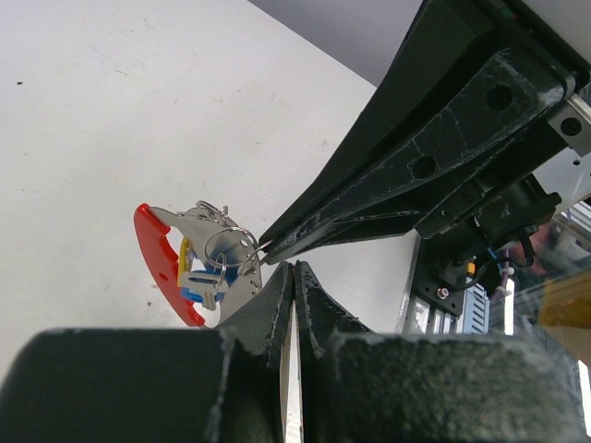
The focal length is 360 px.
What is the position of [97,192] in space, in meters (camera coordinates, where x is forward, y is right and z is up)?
(0.335, -0.185, 0.031)

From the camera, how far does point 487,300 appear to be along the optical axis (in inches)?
18.99

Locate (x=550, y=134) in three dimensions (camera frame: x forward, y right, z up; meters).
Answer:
(0.131, 0.093, 0.033)

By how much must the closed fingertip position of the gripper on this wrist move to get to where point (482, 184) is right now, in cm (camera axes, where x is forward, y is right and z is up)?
(0.3, 7.9, 3.5)

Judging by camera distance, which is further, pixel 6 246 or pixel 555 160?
pixel 555 160

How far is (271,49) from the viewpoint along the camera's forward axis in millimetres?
555

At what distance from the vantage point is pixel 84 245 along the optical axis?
0.308 m

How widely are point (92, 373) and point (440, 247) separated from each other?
0.479 metres

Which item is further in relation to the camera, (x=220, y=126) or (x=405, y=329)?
(x=220, y=126)

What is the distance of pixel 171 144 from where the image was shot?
1.295 feet

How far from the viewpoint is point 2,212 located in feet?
0.966

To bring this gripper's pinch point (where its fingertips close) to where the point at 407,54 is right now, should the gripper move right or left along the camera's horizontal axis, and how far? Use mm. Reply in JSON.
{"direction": "right", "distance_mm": 40}

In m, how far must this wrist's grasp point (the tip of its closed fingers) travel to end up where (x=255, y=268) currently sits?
0.026

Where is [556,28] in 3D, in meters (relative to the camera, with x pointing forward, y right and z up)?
(0.108, 0.078, 0.059)

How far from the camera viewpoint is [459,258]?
460 mm

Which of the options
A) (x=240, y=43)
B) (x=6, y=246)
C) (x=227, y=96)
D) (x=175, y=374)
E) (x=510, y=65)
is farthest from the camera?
(x=240, y=43)

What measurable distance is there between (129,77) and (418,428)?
47.7cm

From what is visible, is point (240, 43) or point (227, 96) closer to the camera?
point (227, 96)

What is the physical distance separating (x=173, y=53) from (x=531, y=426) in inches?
20.79

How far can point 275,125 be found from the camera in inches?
18.77

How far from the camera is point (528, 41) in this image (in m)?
0.110

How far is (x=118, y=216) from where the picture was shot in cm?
33.3

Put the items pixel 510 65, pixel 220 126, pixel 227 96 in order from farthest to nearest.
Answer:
pixel 227 96 > pixel 220 126 > pixel 510 65

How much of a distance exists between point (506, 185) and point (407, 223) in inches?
1.98

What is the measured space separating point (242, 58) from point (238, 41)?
37 millimetres

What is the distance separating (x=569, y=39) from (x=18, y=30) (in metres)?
0.497

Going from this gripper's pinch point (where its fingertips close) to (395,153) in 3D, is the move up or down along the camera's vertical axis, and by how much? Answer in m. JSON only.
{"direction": "up", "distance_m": 0.045}
